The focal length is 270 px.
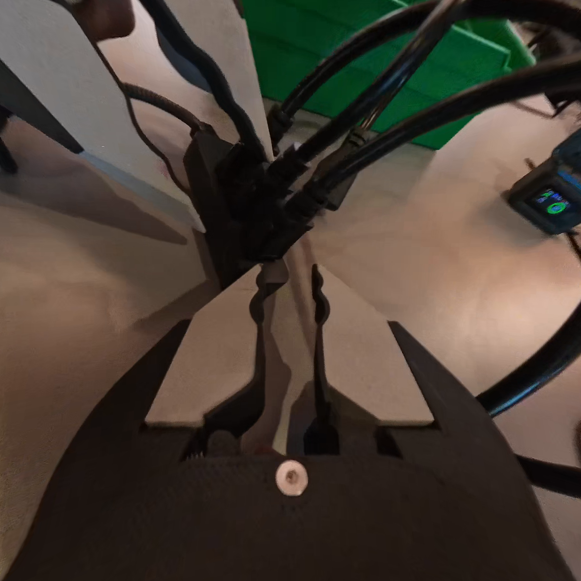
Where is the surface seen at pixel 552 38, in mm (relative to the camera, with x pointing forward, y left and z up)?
(1724, -1663, 1602)

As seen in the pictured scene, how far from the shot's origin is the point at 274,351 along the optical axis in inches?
6.75

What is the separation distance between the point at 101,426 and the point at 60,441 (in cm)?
9.6

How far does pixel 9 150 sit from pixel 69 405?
169mm

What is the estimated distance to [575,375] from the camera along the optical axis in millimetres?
245

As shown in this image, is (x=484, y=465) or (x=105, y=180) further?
(x=105, y=180)

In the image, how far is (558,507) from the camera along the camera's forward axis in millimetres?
186

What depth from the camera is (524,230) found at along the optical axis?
1.056ft

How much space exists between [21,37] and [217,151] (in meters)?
0.103

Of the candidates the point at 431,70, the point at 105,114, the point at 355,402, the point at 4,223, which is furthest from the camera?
the point at 431,70

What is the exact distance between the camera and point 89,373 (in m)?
0.138

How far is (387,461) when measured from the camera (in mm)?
52

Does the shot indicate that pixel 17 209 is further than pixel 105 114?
Yes

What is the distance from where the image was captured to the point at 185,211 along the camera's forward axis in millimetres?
136

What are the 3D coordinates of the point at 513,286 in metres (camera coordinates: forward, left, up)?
(0.272, -0.224, 0.004)

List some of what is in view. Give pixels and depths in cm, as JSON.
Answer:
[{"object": "power strip", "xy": [205, 185], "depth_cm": 16.5}, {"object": "plugs", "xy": [296, 207], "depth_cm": 13.2}, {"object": "lit screen", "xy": [554, 207], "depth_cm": 30.9}]

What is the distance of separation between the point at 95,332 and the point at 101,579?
13.4 cm

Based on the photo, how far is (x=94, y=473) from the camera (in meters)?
0.054
